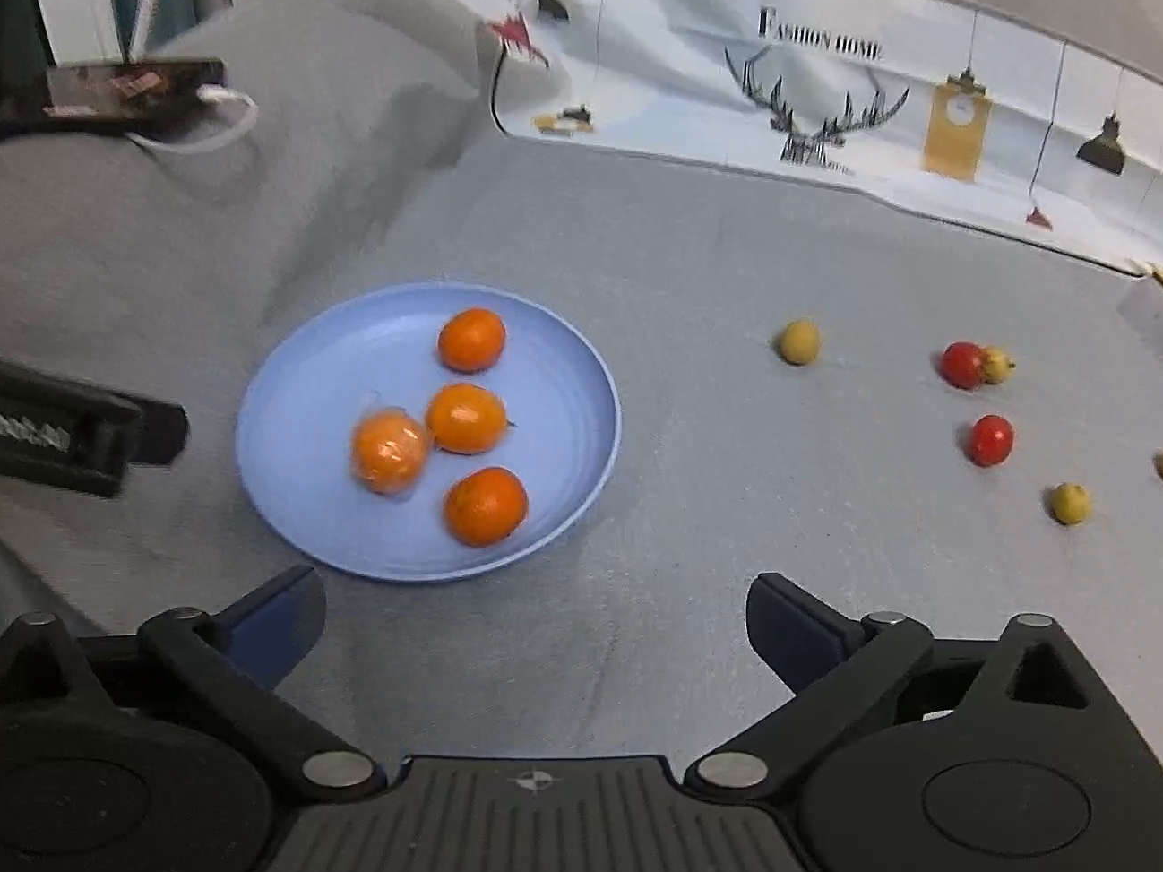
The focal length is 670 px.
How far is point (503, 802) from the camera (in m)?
0.05
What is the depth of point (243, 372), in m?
0.35
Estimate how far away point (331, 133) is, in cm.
39.7
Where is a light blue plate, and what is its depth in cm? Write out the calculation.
Position in the image: (553, 391)
Endpoints: (234, 451), (620, 414)
Apparent span = sqrt((620 - 234)**2 + (451 - 414)**2) = 388 px
Real span ~ 19.9 cm
Depth = focal length * real span / apparent span = 670 * 19.9 / 388 = 34.4 cm
